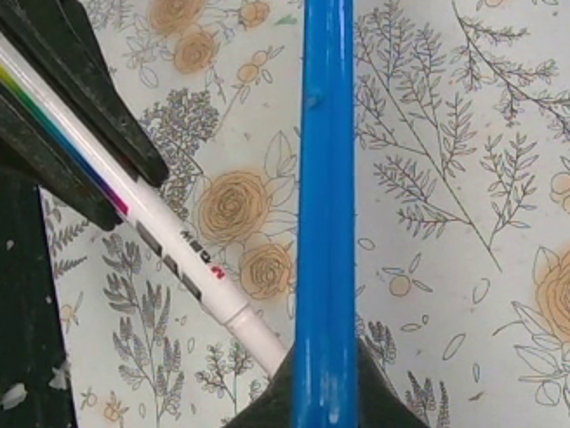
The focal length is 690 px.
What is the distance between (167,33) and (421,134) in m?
0.178

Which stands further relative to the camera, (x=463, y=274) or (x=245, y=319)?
(x=463, y=274)

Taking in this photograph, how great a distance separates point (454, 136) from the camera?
0.297 meters

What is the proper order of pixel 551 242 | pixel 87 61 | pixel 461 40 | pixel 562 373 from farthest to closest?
pixel 461 40, pixel 551 242, pixel 562 373, pixel 87 61

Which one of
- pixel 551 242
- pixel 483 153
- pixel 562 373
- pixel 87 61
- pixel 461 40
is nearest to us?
pixel 87 61

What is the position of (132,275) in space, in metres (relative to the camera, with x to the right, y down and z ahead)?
(-0.075, 0.031, 0.345)

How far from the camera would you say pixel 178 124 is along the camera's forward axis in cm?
37.4

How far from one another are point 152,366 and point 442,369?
0.449 ft

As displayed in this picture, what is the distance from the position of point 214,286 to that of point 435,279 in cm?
13.1

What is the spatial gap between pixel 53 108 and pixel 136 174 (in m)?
0.024

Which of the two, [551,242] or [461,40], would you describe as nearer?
[551,242]

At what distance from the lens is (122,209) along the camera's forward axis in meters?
0.169

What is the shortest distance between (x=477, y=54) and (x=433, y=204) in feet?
0.245

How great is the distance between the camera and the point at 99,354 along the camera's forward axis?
335 millimetres

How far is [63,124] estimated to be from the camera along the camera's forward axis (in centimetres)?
16.6

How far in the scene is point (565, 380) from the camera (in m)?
0.235

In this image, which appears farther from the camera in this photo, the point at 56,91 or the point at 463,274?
the point at 463,274

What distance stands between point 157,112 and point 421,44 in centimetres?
14.9

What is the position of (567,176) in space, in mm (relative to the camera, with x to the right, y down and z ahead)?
(113, -15, 267)

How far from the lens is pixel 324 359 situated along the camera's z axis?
0.294 feet

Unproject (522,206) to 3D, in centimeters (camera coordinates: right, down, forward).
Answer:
(9.6, -0.3, 27.0)

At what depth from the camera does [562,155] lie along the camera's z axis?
27.1 cm

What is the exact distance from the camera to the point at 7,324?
0.373 m
